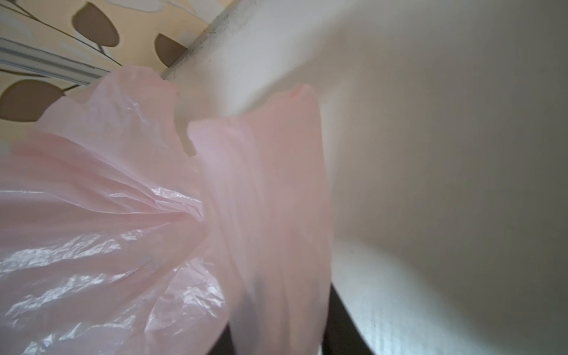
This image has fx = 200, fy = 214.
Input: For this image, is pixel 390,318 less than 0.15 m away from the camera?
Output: yes
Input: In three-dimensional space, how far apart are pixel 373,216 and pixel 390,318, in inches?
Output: 1.9 in
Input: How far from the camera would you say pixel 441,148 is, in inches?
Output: 3.6 in
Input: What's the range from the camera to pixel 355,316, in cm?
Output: 11.6 cm
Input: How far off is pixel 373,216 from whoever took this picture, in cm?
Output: 11.0 cm
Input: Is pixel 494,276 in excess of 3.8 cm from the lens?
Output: yes
